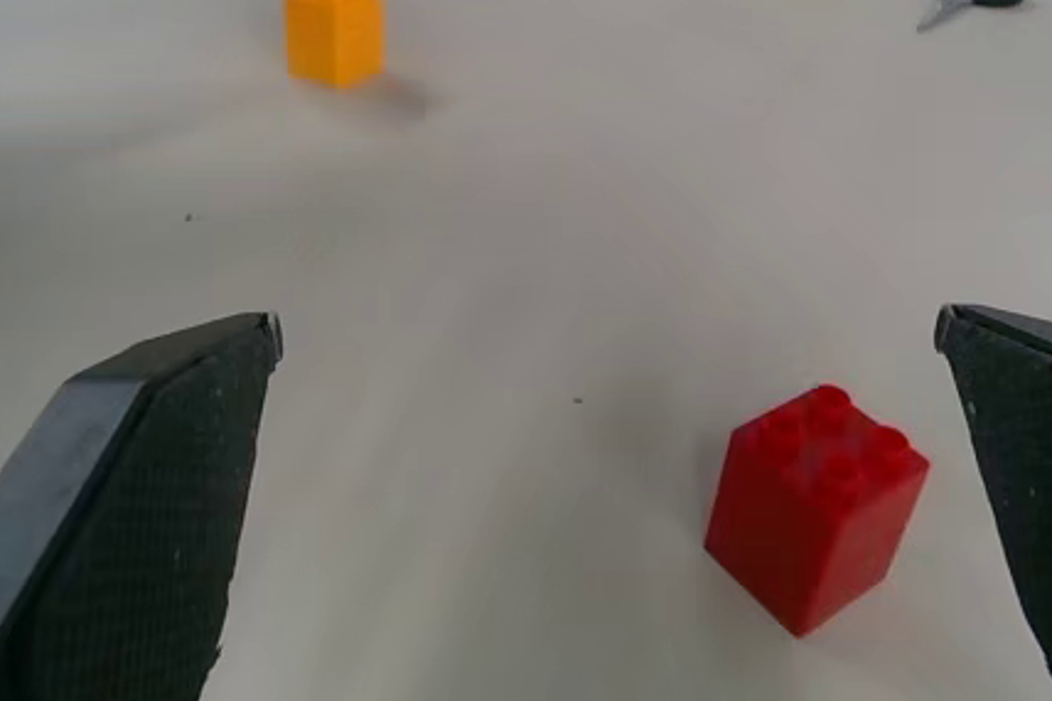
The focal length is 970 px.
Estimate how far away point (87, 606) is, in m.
0.06
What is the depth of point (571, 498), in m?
0.23
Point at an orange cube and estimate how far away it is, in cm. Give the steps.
Location: (337, 28)
Endpoints: (283, 29), (382, 29)
Apparent span = 382 - 283 = 99 px
Real span ~ 4.1 cm
Depth = focal length * real span / apparent span = 970 * 4.1 / 99 = 40.2 cm
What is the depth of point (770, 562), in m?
0.20
